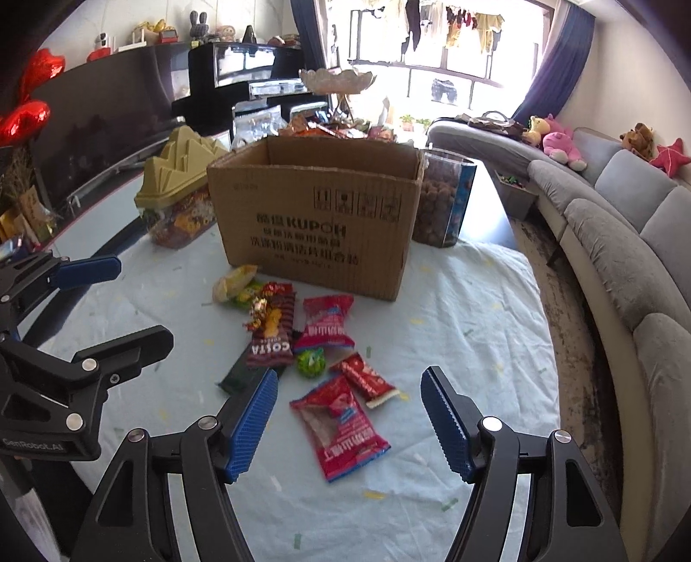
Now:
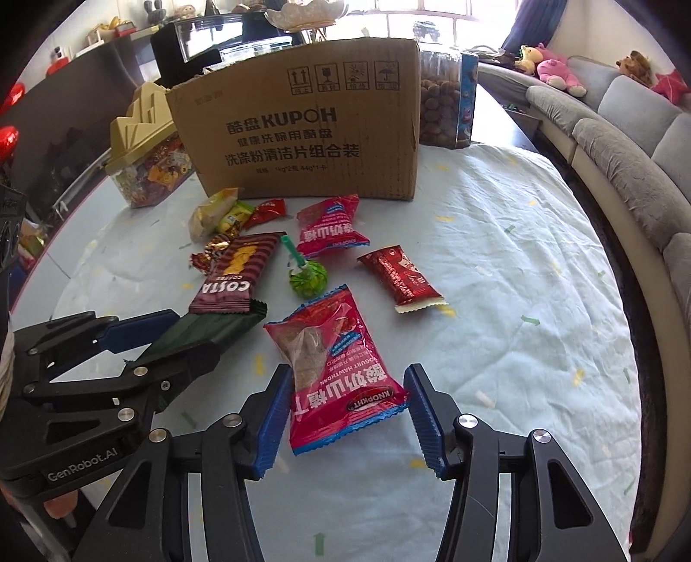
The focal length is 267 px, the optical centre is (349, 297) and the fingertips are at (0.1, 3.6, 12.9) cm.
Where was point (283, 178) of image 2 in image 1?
[295, 266]
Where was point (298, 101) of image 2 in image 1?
[317, 214]
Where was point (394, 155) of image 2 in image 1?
[385, 269]
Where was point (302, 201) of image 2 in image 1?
[307, 288]
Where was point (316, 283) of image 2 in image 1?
[319, 368]
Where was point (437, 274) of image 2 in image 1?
[401, 368]
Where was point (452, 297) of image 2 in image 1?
[408, 386]
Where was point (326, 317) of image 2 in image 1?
[331, 396]
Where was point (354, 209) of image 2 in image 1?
[348, 308]
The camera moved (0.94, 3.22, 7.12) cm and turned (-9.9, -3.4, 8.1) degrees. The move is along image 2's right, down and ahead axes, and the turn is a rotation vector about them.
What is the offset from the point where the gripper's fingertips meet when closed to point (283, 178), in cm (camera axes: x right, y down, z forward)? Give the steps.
Same point in image 1: (295, 266)
Lens distortion: too large to triangulate
Depth ≈ 22.9 cm
Right of the camera ≈ -6.3 cm
Down from the camera ≈ -11.3 cm
Offset = (right, down, depth) - fingertips = (-6.3, -11.3, 22.9) - (0.1, 3.6, 12.9) = (-6.4, -14.9, 10.0) cm
Between the fingers? no
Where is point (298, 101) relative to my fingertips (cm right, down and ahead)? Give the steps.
Same point in image 1: (317, 214)
Lens distortion: too large to triangulate
Depth ≈ 16.0 cm
Right of the camera ≈ -3.9 cm
Down from the camera ≈ -14.9 cm
Offset = (right, down, depth) - fingertips = (-3.9, -14.9, 16.0) - (0.1, 3.6, 12.9) = (-4.0, -18.5, 3.1) cm
Between the fingers? no
